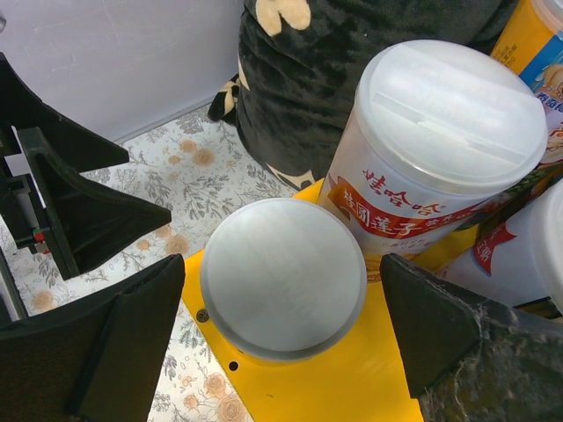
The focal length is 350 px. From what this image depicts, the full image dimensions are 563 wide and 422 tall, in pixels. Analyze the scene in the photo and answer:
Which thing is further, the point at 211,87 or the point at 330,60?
the point at 211,87

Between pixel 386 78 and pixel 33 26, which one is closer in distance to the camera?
pixel 386 78

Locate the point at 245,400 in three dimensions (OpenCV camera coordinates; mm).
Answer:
(-20, 96, 177)

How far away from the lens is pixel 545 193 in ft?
0.348

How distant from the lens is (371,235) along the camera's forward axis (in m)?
0.149

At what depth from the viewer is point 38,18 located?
458mm

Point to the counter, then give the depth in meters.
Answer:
(352, 387), 0.184 meters

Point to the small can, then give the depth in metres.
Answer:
(283, 281), 0.130 metres

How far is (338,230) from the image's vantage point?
141 mm

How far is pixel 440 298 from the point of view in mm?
93

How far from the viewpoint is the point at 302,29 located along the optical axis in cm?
37.6

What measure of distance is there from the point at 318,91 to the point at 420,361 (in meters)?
0.374

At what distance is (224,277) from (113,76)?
591mm

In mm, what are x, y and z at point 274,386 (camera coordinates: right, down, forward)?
(-5, 91, 181)

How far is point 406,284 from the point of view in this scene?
0.117 metres

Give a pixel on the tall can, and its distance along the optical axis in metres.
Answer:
[440, 149], 0.108 metres

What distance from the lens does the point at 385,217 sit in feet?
0.439

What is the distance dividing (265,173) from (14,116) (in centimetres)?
42.8

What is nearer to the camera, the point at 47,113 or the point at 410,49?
the point at 410,49

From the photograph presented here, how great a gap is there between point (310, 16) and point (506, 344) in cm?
37.9
